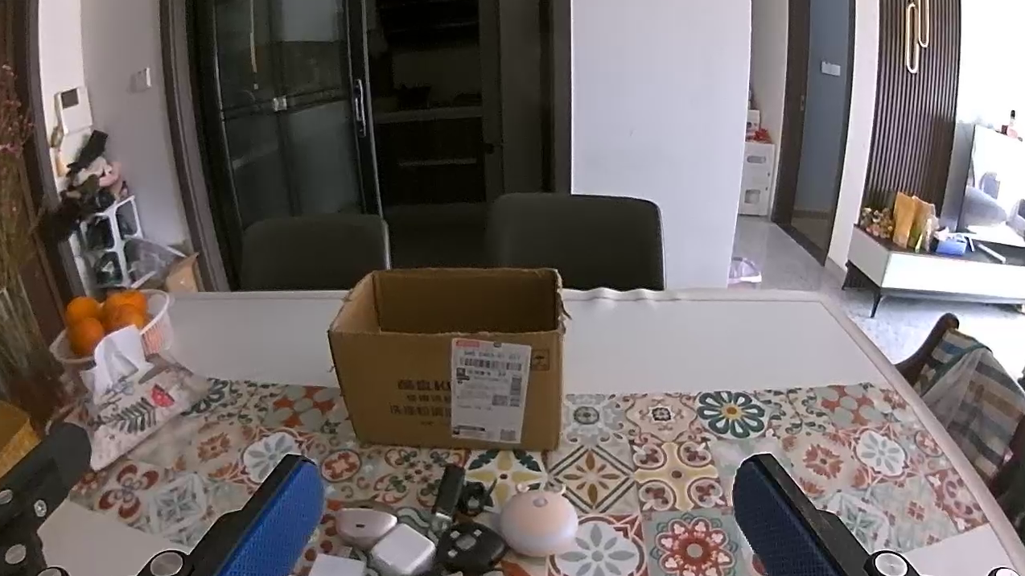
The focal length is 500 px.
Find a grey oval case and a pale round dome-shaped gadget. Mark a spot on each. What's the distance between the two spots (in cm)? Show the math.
Grey oval case: at (364, 522), depth ≈ 41.1 cm
Pale round dome-shaped gadget: at (539, 525), depth ≈ 40.8 cm
Offset in the image plane ≈ 16.0 cm
Depth offset = 41.1 − 40.8 = 0.3 cm
Distance = √(offset in the image plane² + depth offset²) = √(16.0² + 0.3²) = 16.0 cm
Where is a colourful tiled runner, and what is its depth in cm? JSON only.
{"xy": [681, 471], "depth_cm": 49.6}
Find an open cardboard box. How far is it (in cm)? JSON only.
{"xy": [452, 375], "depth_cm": 48.2}
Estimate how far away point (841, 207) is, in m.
2.532
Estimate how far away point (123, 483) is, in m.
0.444
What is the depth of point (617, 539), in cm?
42.6
